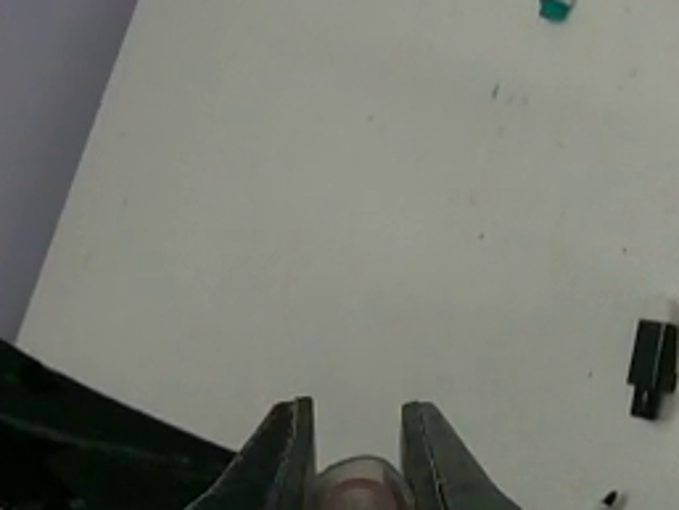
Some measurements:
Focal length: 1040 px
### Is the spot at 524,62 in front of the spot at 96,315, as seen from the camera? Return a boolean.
True

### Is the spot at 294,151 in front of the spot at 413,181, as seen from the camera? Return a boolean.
False

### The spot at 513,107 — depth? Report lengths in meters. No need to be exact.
0.43 metres.

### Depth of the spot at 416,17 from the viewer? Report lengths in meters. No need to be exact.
0.49 metres.

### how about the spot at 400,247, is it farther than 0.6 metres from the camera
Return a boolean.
False

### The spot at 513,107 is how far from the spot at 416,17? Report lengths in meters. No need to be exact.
0.09 metres.

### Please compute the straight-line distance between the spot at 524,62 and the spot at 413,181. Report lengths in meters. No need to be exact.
0.07 metres.

